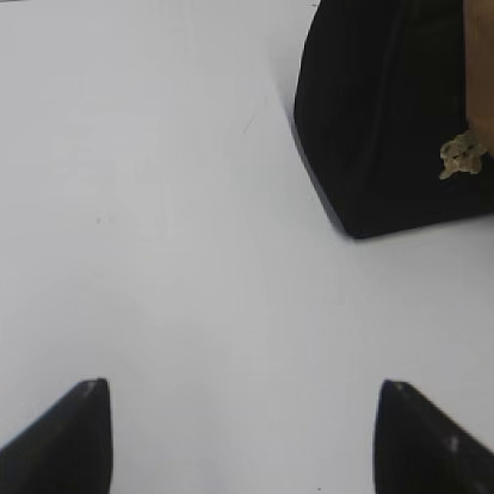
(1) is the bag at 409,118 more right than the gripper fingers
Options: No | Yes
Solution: Yes
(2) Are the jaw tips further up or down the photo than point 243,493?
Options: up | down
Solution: up
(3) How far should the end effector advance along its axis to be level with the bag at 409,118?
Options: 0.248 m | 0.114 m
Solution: 0.248 m
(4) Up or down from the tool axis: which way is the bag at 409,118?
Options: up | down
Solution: up
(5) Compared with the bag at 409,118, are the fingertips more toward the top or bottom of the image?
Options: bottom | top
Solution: bottom
